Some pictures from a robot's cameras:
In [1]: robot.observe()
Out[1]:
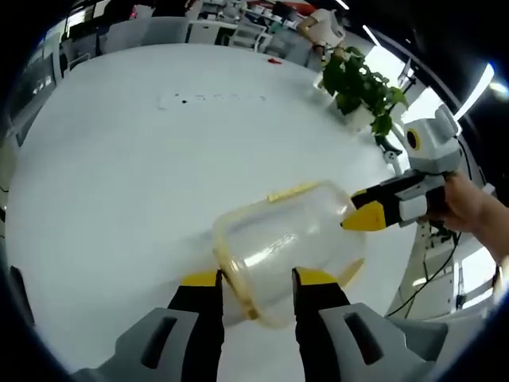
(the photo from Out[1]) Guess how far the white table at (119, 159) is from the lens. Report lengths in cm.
18.1 cm.
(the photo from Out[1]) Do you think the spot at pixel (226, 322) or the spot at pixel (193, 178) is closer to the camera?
The spot at pixel (226, 322).
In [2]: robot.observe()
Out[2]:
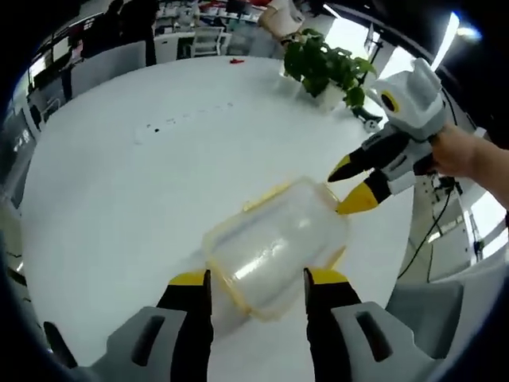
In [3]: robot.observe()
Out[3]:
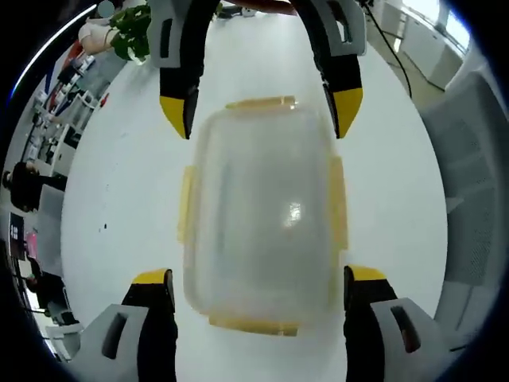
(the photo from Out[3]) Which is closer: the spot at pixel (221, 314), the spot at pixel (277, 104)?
The spot at pixel (221, 314).
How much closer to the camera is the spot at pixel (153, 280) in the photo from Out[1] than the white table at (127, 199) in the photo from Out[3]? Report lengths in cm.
9.6 cm.
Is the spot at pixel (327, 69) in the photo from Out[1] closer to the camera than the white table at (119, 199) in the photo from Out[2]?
No.
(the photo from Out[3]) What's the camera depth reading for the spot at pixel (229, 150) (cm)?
20.9 cm.
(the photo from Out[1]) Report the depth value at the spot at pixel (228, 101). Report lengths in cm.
34.0 cm.
